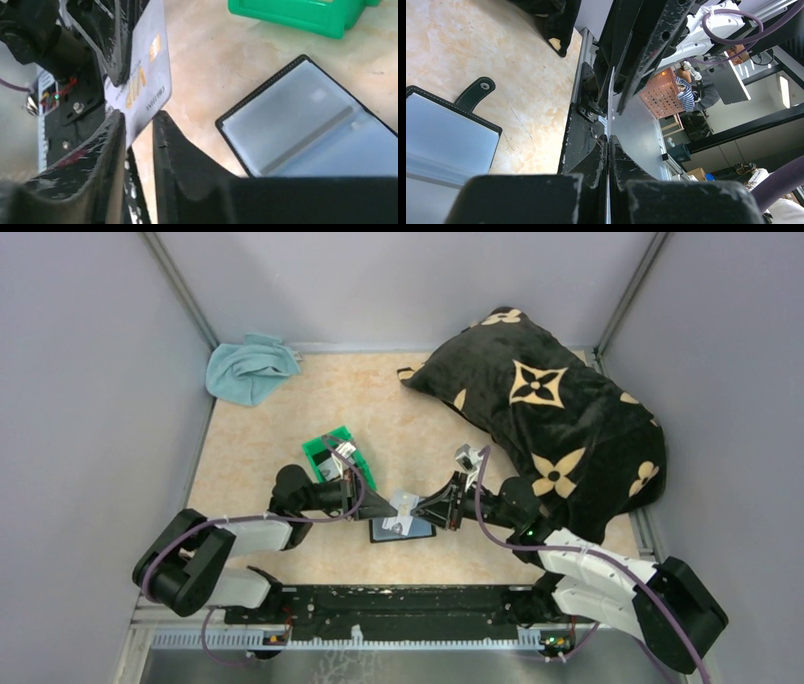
How far must I push the gripper forward so the fingertips line up with the pale card seen at (147,70)? Reply in plain English. Answer: Approx. 12 millimeters.
what's the forward distance to the holder seen at (334,131) from the fingertips along the gripper's pointing direction
Reply in plain English. Answer: 52 millimeters or so.
do i go right to grab the holder seen at (334,131)? Answer yes or no. Answer: Yes.
Estimate the left/right move needed to align the gripper with the pale card seen at (147,70). Reply in plain English. Answer: For the pale card seen at (147,70): 3 millimeters to the right.
